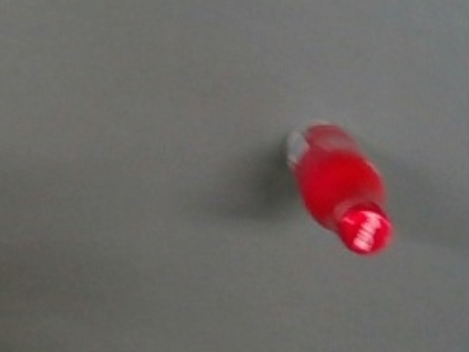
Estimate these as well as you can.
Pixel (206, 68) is 0.0 cm above the table.
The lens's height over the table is 57.8 cm.
